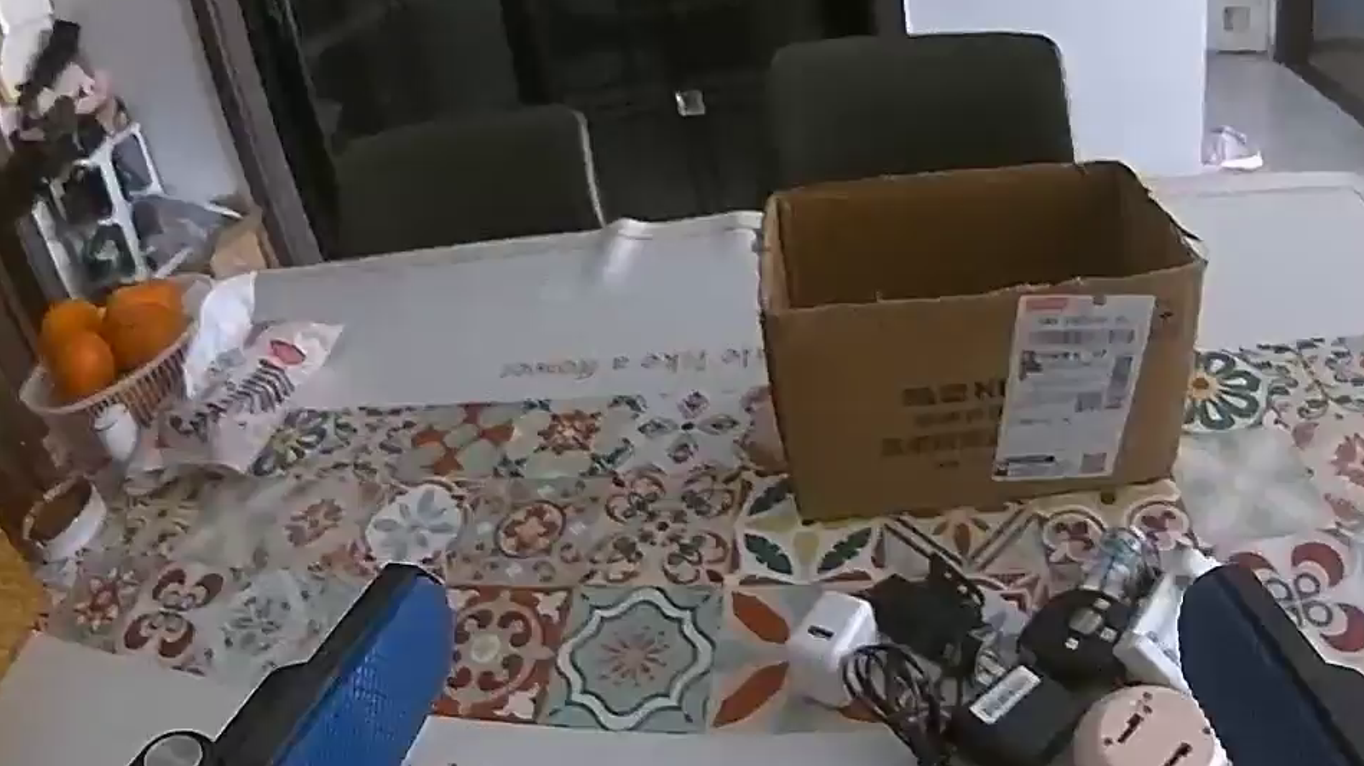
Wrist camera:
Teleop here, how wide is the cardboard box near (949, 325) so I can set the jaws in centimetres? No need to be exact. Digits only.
23
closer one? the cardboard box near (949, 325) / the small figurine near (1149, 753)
small figurine
